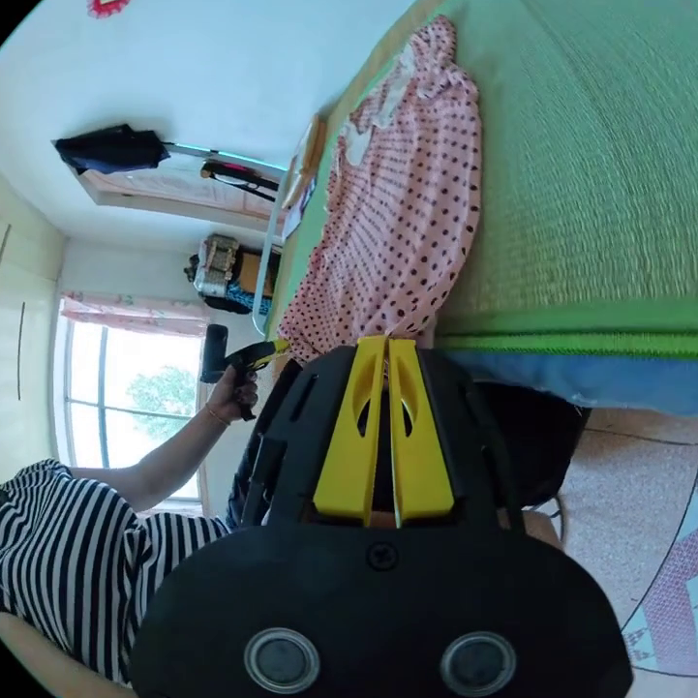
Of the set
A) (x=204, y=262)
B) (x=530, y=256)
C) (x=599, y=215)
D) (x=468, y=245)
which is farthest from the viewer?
(x=204, y=262)

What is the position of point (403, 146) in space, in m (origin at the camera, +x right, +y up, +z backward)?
(0.092, 0.389, -0.430)

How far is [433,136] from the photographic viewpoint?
13.28 inches

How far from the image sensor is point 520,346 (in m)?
0.189

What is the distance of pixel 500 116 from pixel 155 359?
460.5 centimetres

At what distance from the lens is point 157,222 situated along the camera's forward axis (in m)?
2.603

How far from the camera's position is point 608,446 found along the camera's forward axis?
1.744ft

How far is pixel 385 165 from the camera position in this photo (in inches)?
19.23

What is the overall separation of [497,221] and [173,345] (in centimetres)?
440.8

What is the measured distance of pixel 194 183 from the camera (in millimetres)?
1976

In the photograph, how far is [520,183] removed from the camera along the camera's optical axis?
0.201 m

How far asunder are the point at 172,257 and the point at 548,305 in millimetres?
4403

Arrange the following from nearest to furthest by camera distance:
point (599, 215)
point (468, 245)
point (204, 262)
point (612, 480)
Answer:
1. point (599, 215)
2. point (468, 245)
3. point (612, 480)
4. point (204, 262)

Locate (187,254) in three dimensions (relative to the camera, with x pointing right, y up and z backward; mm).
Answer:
(-2357, 1332, -3448)

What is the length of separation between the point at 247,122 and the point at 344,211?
51.78 inches

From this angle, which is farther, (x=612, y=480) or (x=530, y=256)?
(x=612, y=480)

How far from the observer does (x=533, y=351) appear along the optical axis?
0.180 m

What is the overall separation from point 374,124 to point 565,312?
0.739 meters

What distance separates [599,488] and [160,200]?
12.799ft

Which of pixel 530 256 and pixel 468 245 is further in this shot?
pixel 468 245

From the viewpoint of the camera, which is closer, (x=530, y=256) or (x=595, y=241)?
(x=595, y=241)

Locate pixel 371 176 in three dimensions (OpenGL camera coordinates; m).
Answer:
(0.040, 0.388, -0.542)

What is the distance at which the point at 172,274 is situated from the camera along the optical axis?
11.233 feet
